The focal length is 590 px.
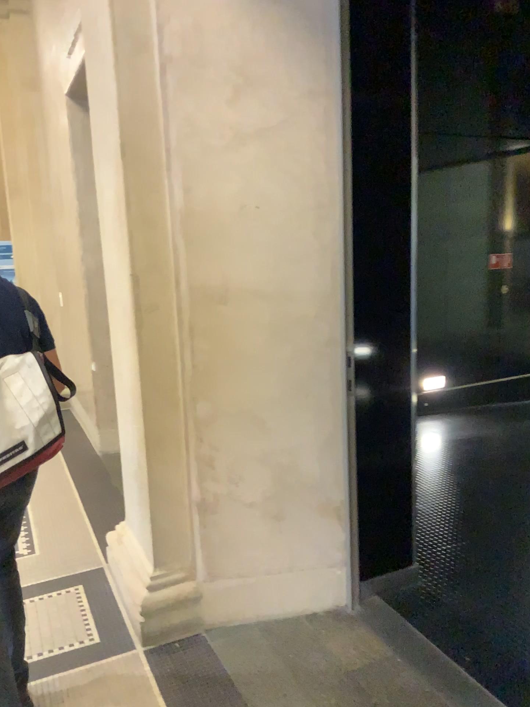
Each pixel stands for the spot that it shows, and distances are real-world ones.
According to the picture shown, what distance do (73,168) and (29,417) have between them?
328cm

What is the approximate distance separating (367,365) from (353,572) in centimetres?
92

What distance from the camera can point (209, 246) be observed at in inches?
88.4

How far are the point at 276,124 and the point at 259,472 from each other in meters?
1.37

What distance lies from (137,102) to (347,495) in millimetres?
1762

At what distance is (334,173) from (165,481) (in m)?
1.40

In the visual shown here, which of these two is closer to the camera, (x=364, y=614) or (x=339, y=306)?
(x=339, y=306)

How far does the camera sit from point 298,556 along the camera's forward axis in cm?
251

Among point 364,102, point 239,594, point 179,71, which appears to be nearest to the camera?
point 179,71

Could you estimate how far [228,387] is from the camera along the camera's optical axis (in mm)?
2349

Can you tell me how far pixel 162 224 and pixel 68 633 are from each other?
69.0 inches

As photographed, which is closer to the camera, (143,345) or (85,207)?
(143,345)

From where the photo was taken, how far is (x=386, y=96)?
2.33 metres

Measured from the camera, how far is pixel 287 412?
7.86 feet

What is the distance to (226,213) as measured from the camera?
2.23m

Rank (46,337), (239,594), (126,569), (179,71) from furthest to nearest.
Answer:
(126,569) > (239,594) > (179,71) > (46,337)

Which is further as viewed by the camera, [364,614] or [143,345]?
[364,614]

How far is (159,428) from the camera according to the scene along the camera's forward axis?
240 cm

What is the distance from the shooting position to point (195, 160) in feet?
7.18

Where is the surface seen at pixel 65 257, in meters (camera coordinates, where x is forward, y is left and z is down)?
(4.66, 1.58, -0.76)

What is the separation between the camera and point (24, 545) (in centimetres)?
300

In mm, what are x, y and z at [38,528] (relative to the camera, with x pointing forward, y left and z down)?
(3292, 1268, 978)

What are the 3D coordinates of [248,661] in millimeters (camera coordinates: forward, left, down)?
(2253, 63, 1177)
